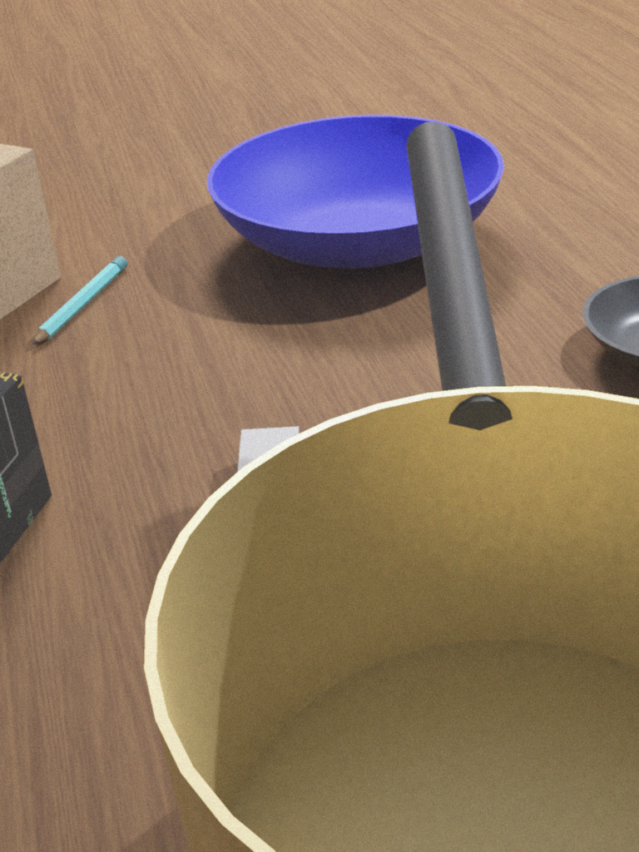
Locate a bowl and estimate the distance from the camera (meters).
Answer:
(339,189), 0.786 meters

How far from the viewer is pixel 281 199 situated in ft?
2.53

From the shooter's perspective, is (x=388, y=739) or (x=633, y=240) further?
(x=633, y=240)

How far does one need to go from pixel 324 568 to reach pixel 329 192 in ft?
1.43

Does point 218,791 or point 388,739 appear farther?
point 388,739

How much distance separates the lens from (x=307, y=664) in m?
0.41

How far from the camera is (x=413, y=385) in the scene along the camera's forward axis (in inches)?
23.55

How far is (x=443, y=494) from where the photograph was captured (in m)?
0.40

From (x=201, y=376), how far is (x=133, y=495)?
0.337 ft

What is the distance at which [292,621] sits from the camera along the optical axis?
398 mm

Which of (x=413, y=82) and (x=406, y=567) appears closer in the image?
(x=406, y=567)

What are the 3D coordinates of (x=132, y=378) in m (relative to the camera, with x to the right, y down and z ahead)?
(-0.100, -0.026, 0.623)

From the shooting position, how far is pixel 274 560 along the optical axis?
379 millimetres

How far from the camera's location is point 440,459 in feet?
1.30

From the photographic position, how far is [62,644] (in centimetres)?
46.2

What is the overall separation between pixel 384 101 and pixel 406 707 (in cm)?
64.1

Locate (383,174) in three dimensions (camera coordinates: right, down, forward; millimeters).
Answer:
(44, -170, 787)

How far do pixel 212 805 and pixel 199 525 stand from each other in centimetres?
9.8
